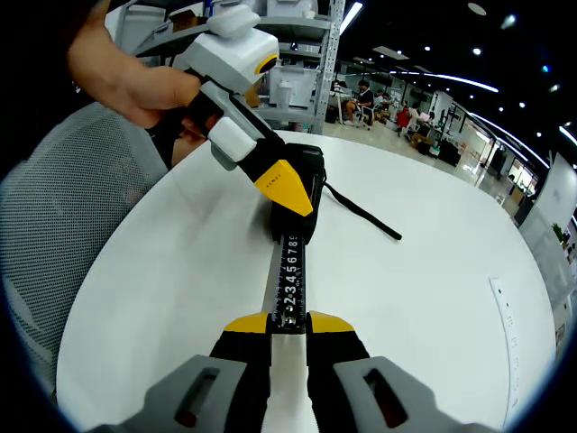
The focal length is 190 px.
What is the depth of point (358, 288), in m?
0.171
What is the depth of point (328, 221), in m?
0.237
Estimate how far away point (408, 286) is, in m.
0.175
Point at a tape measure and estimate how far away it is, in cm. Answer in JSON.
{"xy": [289, 315], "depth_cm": 11.4}
